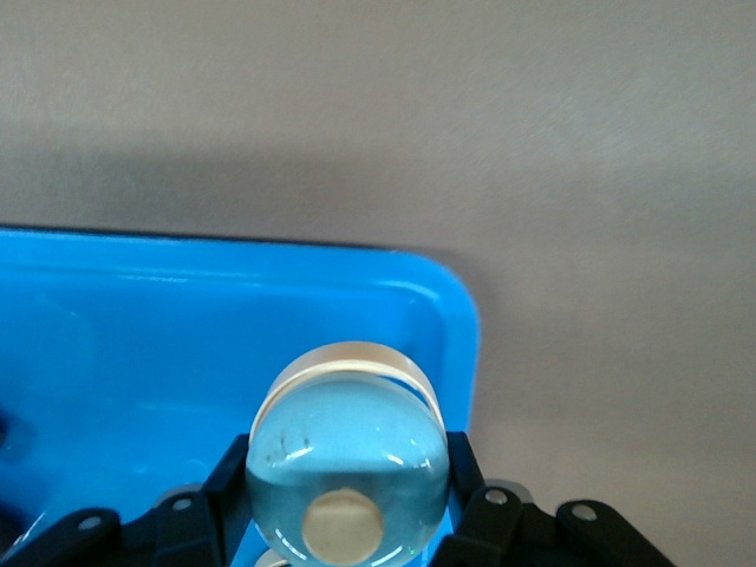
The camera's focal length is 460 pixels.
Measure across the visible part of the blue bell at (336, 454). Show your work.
Real size ≈ 5.6 cm
Endpoints: (247, 454), (448, 454)
Apparent size = 448 - 247 = 201 px
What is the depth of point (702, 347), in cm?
23.0
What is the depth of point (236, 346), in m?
0.229
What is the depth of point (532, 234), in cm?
21.5
